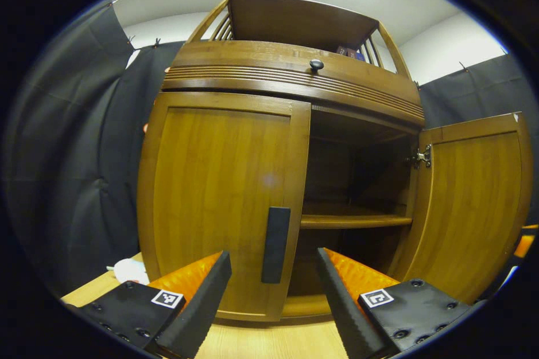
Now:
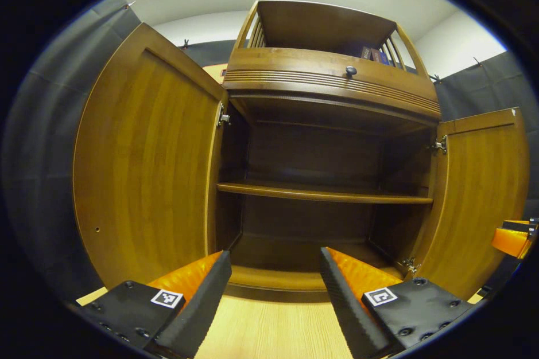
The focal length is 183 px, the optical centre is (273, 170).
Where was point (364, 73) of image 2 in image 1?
[334, 69]
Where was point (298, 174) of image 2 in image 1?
hidden
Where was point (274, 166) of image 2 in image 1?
hidden
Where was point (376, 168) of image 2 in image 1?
[346, 180]
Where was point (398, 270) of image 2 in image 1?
hidden
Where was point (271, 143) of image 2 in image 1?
hidden
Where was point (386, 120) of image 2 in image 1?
[358, 126]
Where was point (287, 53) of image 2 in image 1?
[241, 46]
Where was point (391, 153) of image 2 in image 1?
[363, 164]
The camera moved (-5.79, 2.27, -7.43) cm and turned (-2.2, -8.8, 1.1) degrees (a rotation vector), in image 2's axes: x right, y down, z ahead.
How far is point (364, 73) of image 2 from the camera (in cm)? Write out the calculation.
Same point in image 1: (334, 69)
Lens distortion: too large to triangulate
Estimated depth ≈ 35.1 cm
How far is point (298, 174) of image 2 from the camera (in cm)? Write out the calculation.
Same point in image 1: hidden, so can't triangulate
Estimated depth ≈ 70.7 cm
